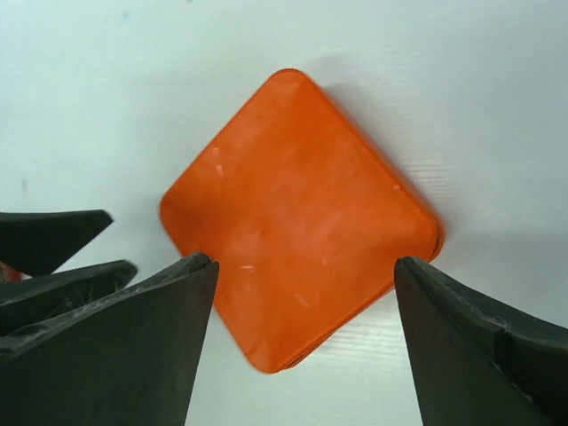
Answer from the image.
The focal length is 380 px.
In camera coordinates, the surface at (296,374) has a depth of 0.368m.
From the viewpoint of this photo, the surface at (516,185) is 0.282m away.
The vector from the surface at (516,185) to the surface at (73,325) has a length of 0.305m.
Along the camera's viewing axis, the surface at (430,72) is 0.306m out.
